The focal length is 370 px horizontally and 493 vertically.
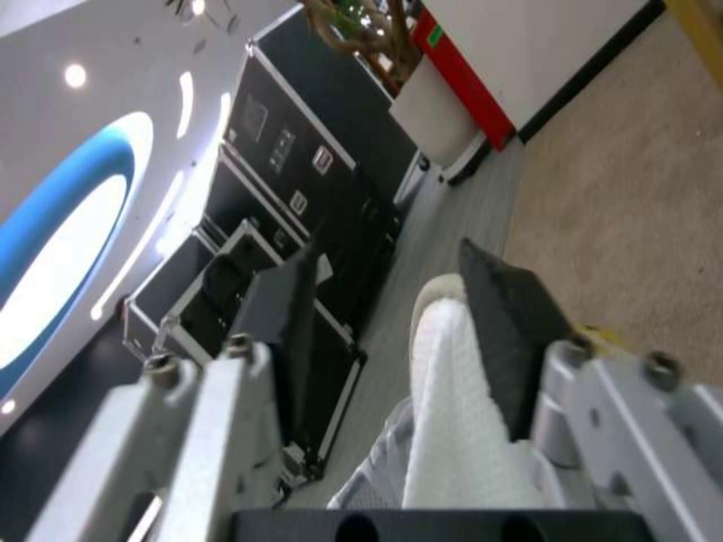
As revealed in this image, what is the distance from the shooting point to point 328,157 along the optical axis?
2.318m

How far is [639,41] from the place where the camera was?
1.074m

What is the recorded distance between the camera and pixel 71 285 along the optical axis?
4.468 metres

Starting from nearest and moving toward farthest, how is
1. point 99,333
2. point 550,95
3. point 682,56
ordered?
point 682,56
point 550,95
point 99,333

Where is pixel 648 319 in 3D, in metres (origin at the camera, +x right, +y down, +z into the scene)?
(0.464, 0.062, 0.585)

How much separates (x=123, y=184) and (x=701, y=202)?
17.650 ft

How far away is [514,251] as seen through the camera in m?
1.064

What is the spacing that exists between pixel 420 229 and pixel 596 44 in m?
1.049

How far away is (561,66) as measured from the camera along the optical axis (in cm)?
123.1

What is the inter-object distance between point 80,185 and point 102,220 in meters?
0.565

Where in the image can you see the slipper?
(451,406)

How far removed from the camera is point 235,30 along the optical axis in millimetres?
5103

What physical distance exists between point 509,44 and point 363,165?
3.809 ft

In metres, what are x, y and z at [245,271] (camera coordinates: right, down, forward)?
(-0.461, 0.007, 1.437)

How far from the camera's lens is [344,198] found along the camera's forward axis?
6.555 feet

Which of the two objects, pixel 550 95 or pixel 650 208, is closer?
pixel 650 208

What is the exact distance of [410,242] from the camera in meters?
2.068

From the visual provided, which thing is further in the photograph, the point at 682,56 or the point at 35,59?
the point at 35,59
